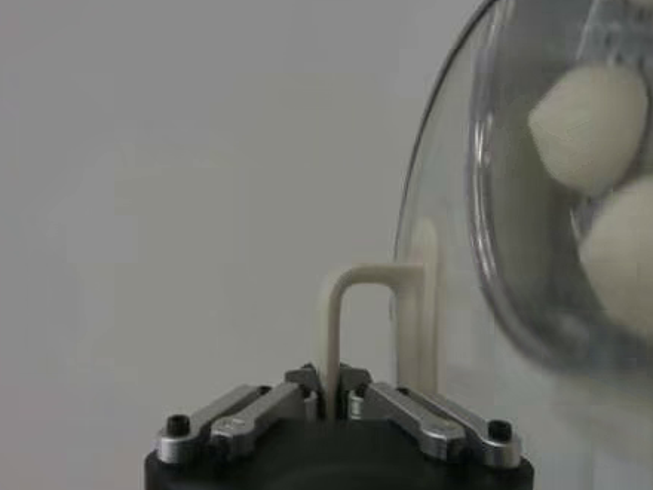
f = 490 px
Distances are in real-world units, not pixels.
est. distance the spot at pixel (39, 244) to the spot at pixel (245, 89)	29.2 cm
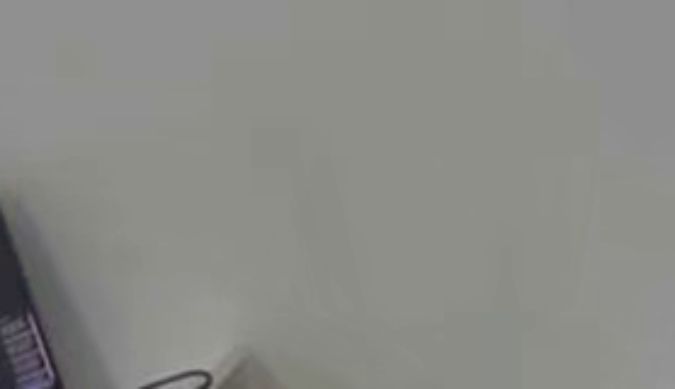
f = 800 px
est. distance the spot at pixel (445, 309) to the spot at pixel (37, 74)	45.8 cm
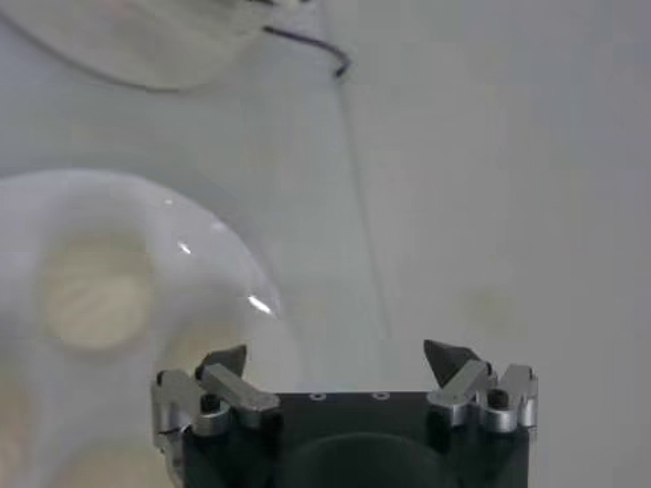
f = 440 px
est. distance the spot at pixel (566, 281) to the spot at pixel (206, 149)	37.6 cm
